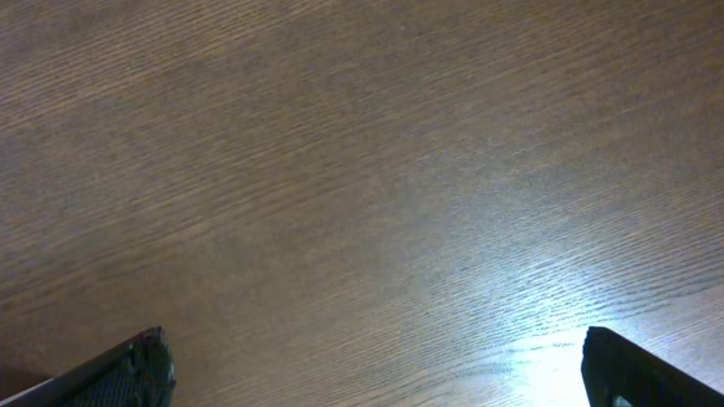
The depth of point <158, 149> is 0.249 m.
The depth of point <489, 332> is 0.285 m.
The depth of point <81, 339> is 0.265 m.
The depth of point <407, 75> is 0.252 m.
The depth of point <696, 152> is 0.274 m.
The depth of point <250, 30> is 0.242 m.
